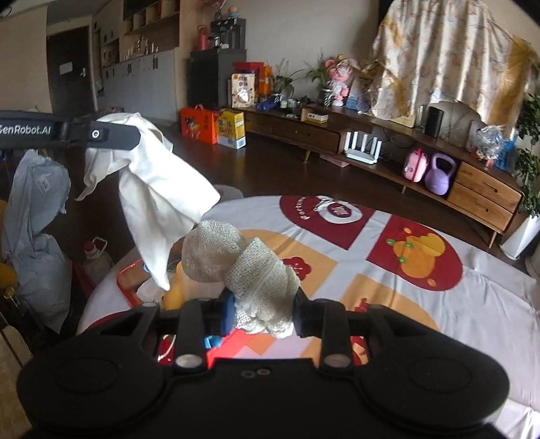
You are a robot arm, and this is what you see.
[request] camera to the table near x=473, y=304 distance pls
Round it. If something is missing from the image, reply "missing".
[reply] around 0.3 m
